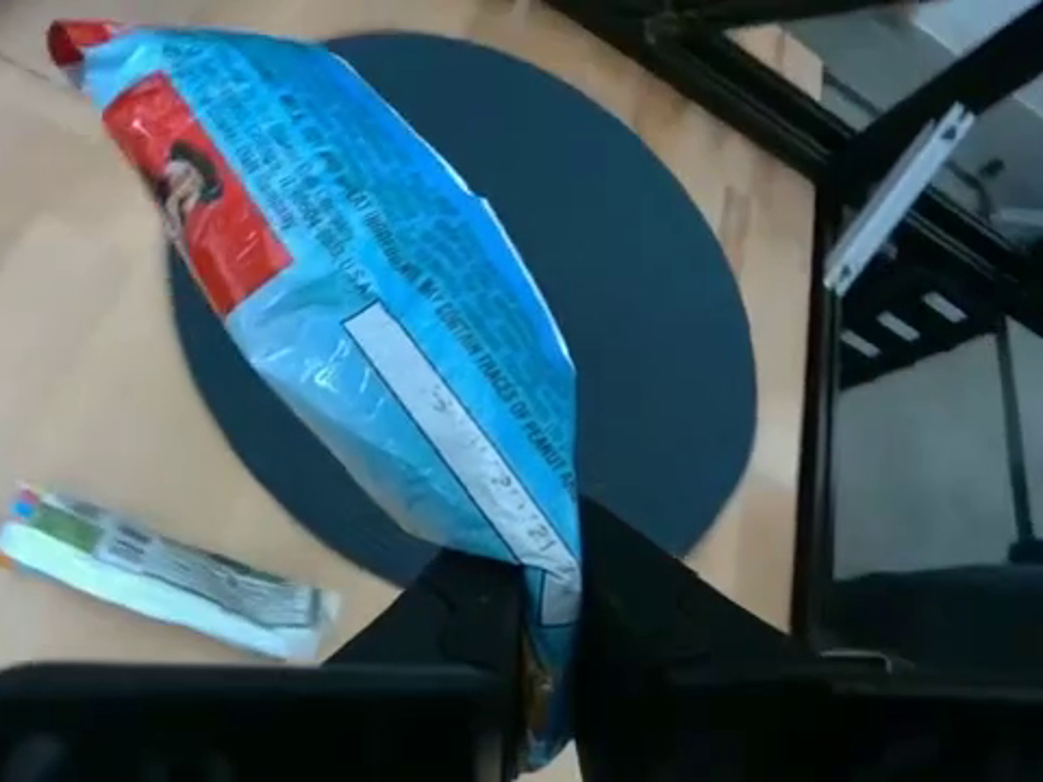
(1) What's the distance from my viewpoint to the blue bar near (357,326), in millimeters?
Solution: Somewhere near 81 mm.
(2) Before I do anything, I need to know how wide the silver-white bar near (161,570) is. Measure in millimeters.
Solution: 30 mm wide.
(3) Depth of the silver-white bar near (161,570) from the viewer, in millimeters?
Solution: 280 mm.
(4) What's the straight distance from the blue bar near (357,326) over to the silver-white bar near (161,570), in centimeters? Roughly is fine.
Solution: Around 24 cm, point to point.
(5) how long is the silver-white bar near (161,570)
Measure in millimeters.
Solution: It's about 133 mm long.
